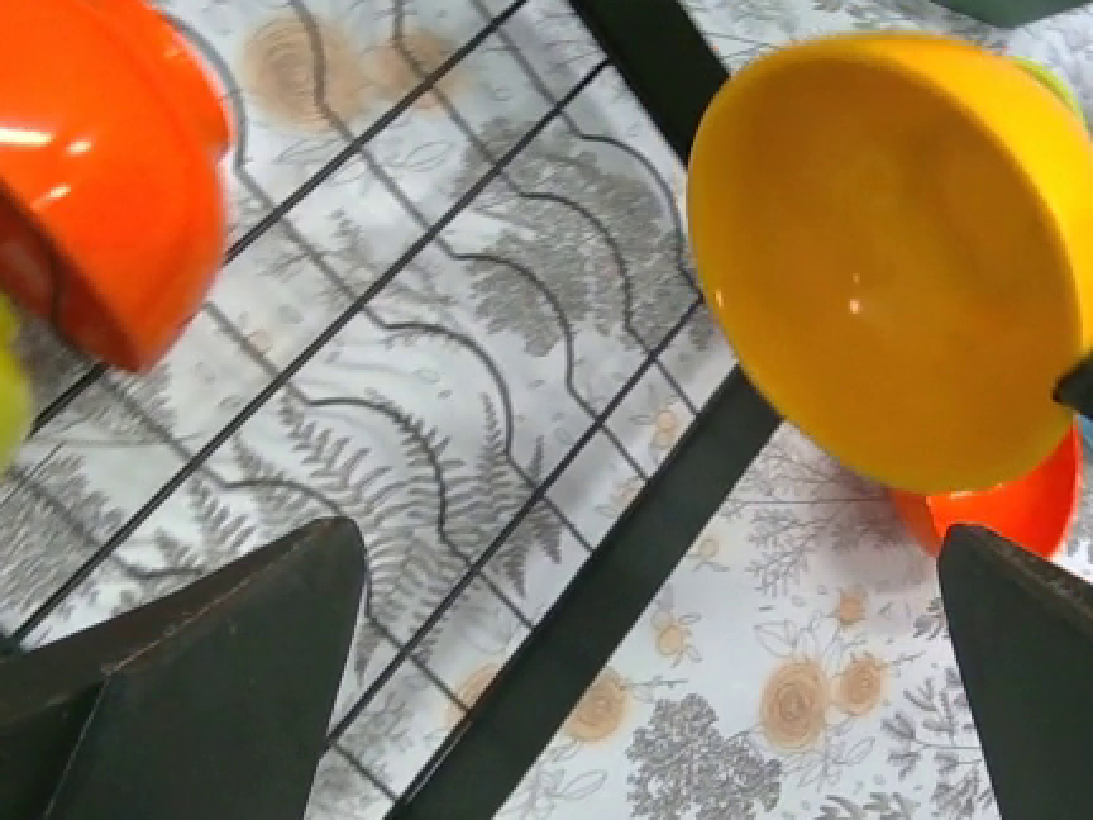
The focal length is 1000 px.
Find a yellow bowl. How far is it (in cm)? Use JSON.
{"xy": [907, 226], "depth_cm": 25.2}
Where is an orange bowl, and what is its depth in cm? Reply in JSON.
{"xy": [46, 112], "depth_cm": 19.4}
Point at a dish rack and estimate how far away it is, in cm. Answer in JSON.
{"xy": [479, 535], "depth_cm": 36.7}
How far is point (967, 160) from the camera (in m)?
0.232
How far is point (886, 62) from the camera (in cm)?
19.6
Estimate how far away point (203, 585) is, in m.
0.111
